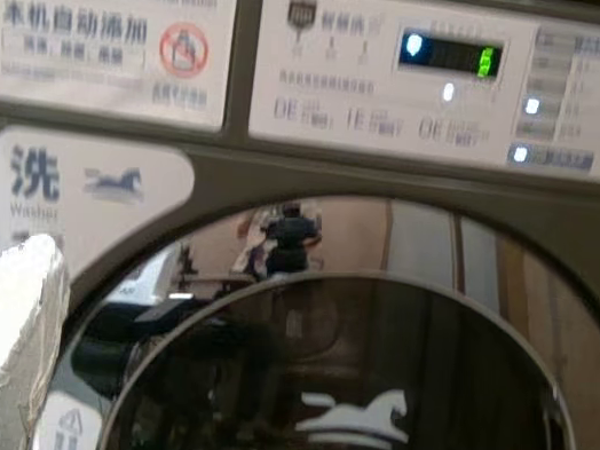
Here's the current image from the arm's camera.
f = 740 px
[request] In this image, is the spot at (401, 152) over 120 cm away from the camera?
(a) Yes (b) No
[reply] (b)
[request] How long would a straight line from the spot at (99, 186) to the spot at (213, 57) be?
(a) 27.2 cm (b) 12.5 cm
[reply] (b)
[request] please estimate depth for the spot at (213, 57)
(a) 90.2 cm (b) 52.1 cm
[reply] (b)
[request] Depth to the spot at (63, 42), please.
(a) 8.7 cm (b) 52.0 cm (c) 28.7 cm (d) 15.8 cm
[reply] (b)
[request] If I'm looking through this camera, how far away is the spot at (99, 186)?
(a) 54.7 cm (b) 24.9 cm (c) 120.1 cm
[reply] (a)
[request] Estimate how far the spot at (500, 212) lies from the spot at (340, 192) in the physical scene.
(a) 12.1 cm (b) 30.6 cm (c) 19.3 cm (d) 7.6 cm
[reply] (a)
[request] How far into the scene is the spot at (500, 212), counting from the camera?
(a) 27.1 cm (b) 56.4 cm
[reply] (b)
